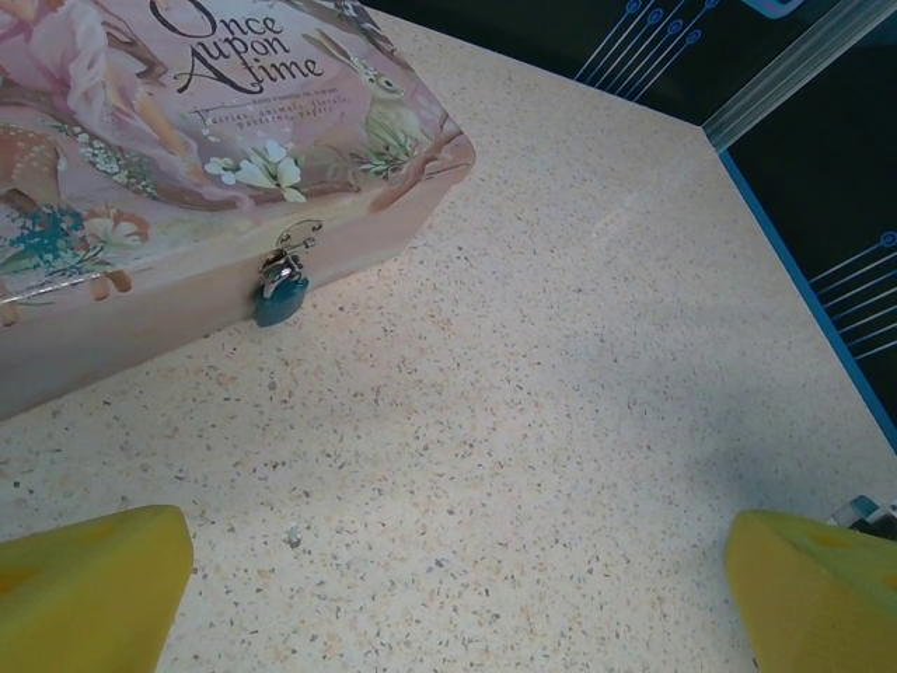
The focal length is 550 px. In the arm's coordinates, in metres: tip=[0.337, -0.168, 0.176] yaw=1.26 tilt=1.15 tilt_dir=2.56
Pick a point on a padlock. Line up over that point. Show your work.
Padlock: pixel (281, 288)
Spot straight below the gripper: (238, 629)
Offset right in the image ≈ -0.021 m, after correcting for the viewing angle (in raw pixels, the point is right of the landing spot)
Offset up in the image ≈ 0.132 m
Image right, in the arm's axes = (cos(yaw), sin(yaw)) = (cos(1.26), sin(1.26)) = (0.306, 0.952)
Image up, in the arm's axes = (-sin(yaw), cos(yaw)) = (-0.952, 0.306)
Move = offset right × image right + offset up × image up = -0.021 × (0.306, 0.952) + 0.132 × (-0.952, 0.306) = (-0.132, 0.020) m
Target = tip + move = (0.337, -0.168) + (-0.132, 0.020) = (0.205, -0.148) m
Length of the move = √((-0.132)² + 0.020²) = 0.134 m
Lined up before moving (within 0.02 m)? 0.134 ≥ 0.02, so no
